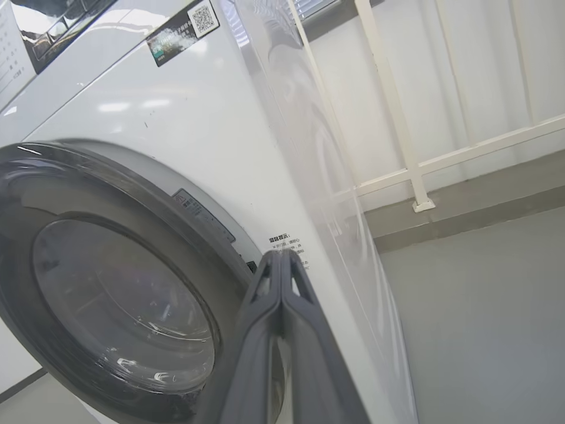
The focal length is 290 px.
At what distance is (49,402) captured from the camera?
1.06m

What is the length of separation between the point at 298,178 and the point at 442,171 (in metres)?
1.03

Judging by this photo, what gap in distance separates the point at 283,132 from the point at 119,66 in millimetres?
147

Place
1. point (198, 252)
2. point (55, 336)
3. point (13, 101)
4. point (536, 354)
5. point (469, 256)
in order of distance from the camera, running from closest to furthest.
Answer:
point (198, 252), point (13, 101), point (55, 336), point (536, 354), point (469, 256)

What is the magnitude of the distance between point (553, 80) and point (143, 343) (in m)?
1.23

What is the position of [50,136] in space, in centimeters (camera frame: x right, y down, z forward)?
(-23.7, -7.7, 27.7)

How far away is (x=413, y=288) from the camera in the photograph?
32.70 inches

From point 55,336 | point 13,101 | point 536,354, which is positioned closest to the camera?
point 13,101

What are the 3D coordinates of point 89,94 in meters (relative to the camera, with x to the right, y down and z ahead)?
(-0.172, -0.105, 0.245)

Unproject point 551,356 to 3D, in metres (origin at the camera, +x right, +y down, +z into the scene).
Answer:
(0.493, 0.265, 0.519)

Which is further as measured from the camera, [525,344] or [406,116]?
[406,116]

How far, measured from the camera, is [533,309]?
620 mm

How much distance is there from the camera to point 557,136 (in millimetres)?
976

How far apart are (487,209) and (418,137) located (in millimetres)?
319

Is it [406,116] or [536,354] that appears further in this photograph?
[406,116]

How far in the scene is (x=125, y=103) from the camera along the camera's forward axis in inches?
9.45

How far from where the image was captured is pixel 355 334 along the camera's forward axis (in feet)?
0.96

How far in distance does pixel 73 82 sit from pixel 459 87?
982mm

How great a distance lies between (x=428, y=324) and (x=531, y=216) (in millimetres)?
528

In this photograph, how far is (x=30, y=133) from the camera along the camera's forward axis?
285 millimetres

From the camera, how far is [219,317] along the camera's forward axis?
10.01 inches

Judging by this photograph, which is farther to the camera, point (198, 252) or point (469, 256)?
point (469, 256)

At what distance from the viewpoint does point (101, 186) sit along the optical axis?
0.735 feet
